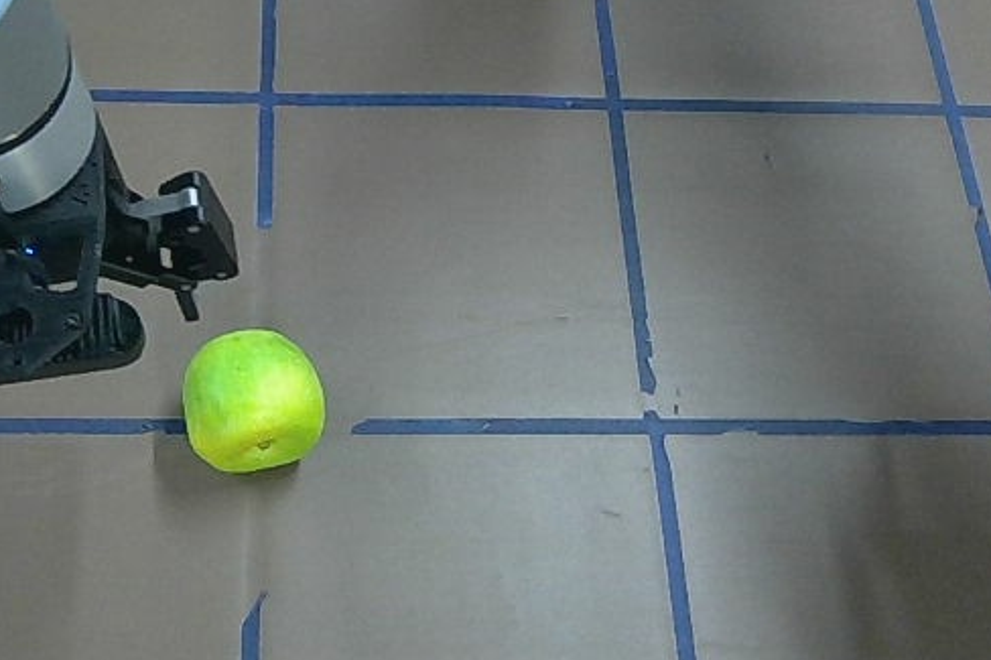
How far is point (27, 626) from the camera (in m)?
0.788
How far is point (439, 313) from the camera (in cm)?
89.9
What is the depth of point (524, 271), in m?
0.912
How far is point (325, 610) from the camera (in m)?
0.801
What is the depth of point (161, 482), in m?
0.832
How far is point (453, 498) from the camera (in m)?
0.835
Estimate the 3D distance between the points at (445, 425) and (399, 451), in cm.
3.3
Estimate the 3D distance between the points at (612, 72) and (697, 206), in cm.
11.7
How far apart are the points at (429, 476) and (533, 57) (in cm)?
31.8
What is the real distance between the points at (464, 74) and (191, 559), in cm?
38.6
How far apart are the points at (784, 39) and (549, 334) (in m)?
0.302
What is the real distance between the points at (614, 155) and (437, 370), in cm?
20.4
